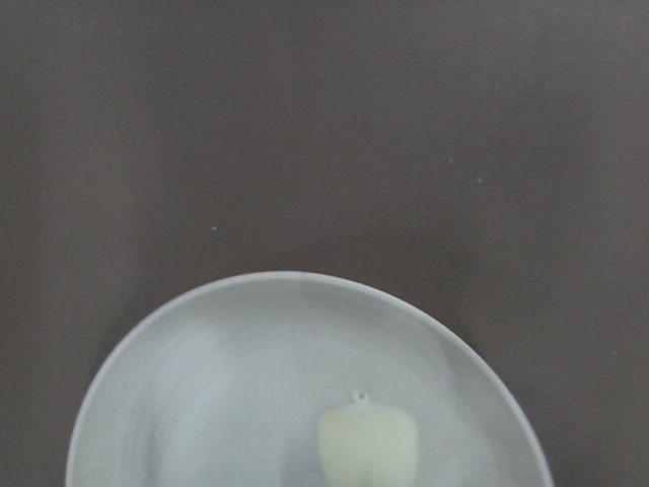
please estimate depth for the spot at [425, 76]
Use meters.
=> 0.223m.
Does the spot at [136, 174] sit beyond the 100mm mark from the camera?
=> Yes.
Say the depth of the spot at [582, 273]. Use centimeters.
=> 21.6cm.
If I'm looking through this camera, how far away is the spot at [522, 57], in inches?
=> 8.5in.
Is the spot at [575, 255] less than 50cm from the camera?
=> Yes.
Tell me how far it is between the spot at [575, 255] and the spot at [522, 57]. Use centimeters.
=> 9.5cm.
